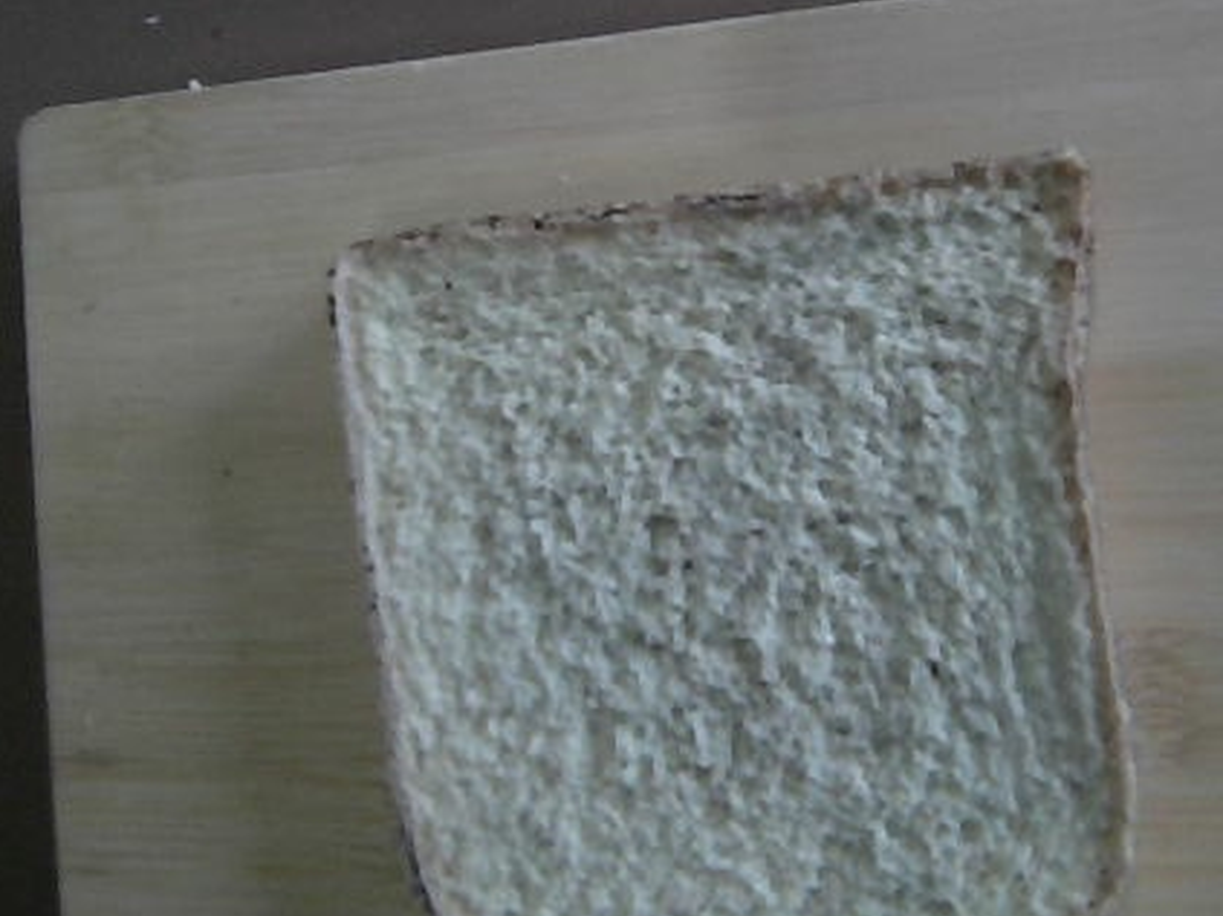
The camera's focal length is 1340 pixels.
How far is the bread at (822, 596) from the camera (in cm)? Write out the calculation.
Real span ~ 10.2 cm
Endpoints: (376, 627), (1094, 578)
Span in the image = sqrt((1094 - 376)**2 + (627 - 578)**2) = 720 px
Depth = focal length * real span / span in the image = 1340 * 10.2 / 720 = 19.0 cm
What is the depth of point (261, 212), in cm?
22.3
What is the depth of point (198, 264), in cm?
22.5
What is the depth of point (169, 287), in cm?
22.6
